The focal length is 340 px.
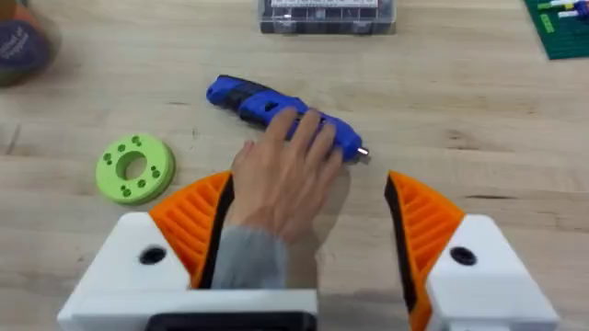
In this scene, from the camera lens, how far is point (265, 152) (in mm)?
311

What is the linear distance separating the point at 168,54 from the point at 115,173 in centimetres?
17.2

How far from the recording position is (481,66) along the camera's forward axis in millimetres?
448

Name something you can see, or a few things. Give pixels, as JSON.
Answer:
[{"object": "blue screwdriver", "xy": [277, 108]}]

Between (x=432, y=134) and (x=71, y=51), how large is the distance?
1.613 feet

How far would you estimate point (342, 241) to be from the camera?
41.4 centimetres

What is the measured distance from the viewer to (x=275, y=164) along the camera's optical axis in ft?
1.01

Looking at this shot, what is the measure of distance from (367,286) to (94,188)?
1.183ft

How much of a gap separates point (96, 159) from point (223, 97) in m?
0.19

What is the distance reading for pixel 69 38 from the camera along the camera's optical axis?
1.495 ft

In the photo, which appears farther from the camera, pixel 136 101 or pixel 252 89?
pixel 136 101

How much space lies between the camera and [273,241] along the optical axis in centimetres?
27.6

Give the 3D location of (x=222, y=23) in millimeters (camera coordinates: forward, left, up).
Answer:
(458, 104, 187)

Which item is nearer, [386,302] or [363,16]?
[386,302]

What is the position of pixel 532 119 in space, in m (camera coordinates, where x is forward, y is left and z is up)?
(0.437, -0.304, 0.054)

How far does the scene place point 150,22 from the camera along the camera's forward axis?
0.46m

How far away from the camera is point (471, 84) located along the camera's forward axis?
444mm
